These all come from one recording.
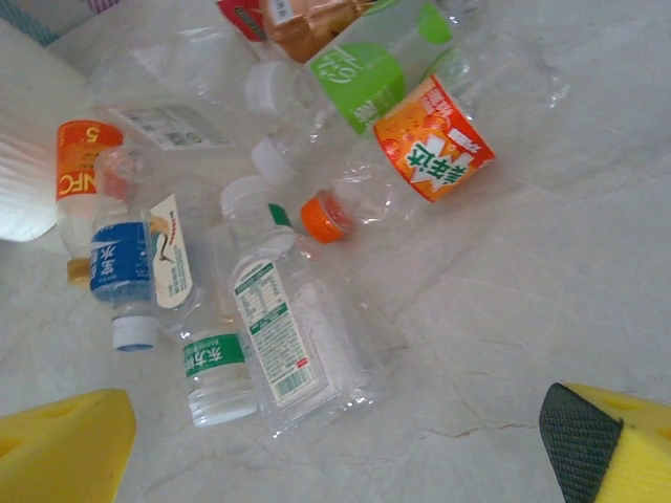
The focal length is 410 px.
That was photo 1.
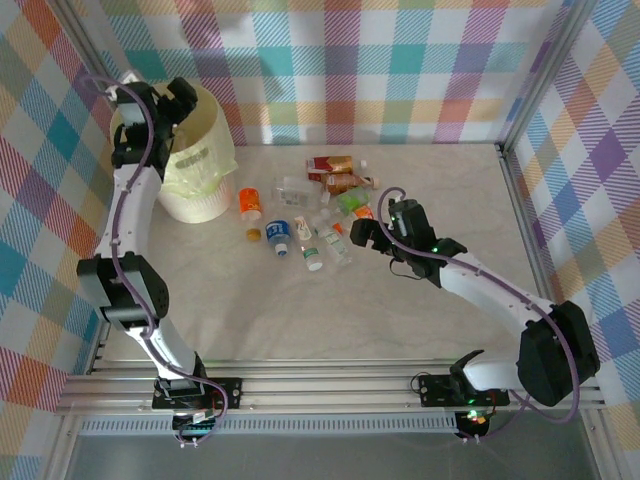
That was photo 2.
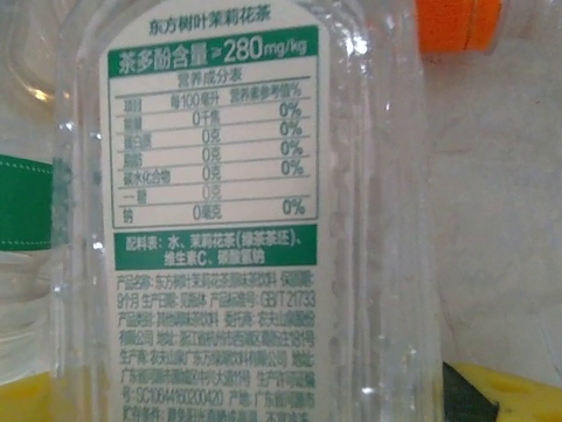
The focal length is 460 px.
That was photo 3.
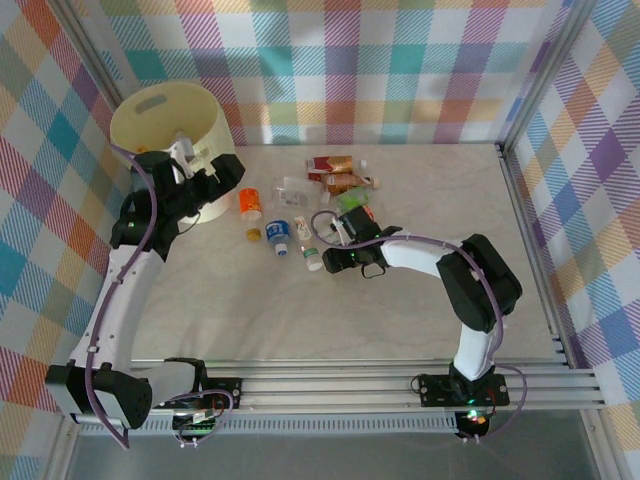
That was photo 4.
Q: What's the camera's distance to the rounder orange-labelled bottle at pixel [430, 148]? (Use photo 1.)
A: Approximately 20.3 centimetres
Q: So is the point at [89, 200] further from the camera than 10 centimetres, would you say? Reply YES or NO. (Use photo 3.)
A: NO
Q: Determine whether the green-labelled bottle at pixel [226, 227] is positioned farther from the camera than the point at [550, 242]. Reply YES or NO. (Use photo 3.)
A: NO
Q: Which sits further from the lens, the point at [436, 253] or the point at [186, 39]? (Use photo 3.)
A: The point at [436, 253]
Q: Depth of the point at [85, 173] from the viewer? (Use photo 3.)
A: Approximately 6.2 centimetres
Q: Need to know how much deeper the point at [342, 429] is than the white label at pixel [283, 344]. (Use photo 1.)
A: Approximately 3.7 centimetres
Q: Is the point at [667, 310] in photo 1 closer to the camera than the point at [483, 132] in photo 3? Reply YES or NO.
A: NO
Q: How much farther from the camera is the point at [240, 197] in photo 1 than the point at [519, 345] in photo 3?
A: 16.4 centimetres
